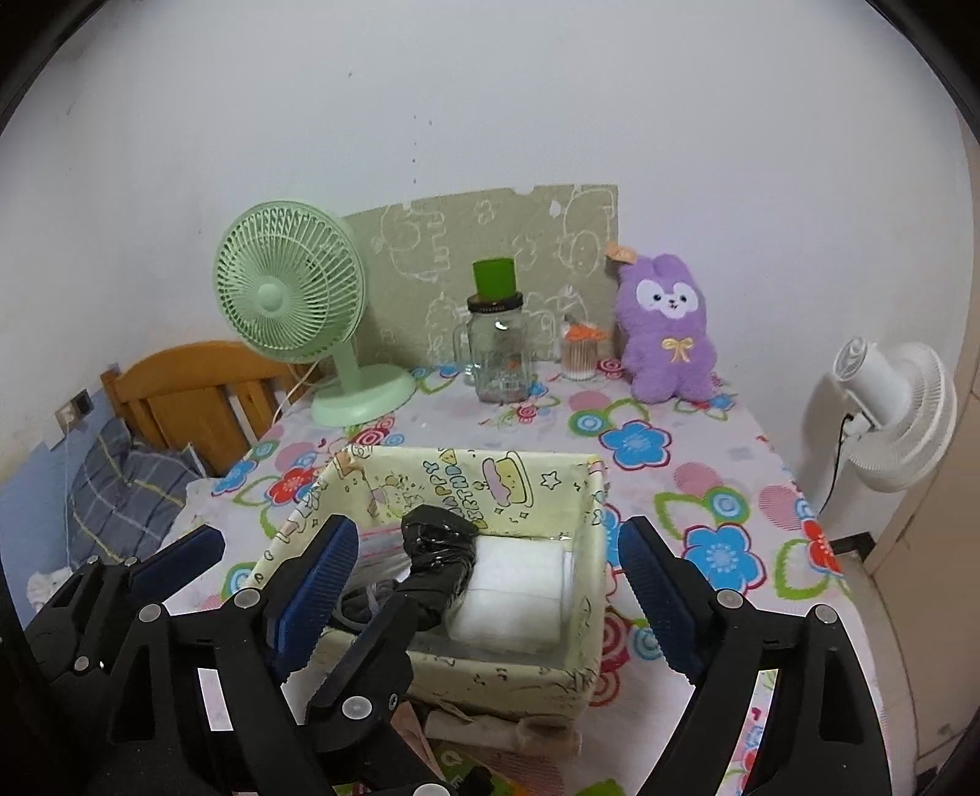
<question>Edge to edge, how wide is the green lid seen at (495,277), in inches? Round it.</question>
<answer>2 inches</answer>
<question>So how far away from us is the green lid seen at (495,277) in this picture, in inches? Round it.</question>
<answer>17 inches</answer>
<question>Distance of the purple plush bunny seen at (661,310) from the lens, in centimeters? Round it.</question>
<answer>44 centimeters</answer>
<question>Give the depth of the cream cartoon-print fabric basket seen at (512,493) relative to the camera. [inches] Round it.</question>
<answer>10 inches</answer>
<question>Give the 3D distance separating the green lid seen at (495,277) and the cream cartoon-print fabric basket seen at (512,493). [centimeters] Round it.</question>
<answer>27 centimeters</answer>
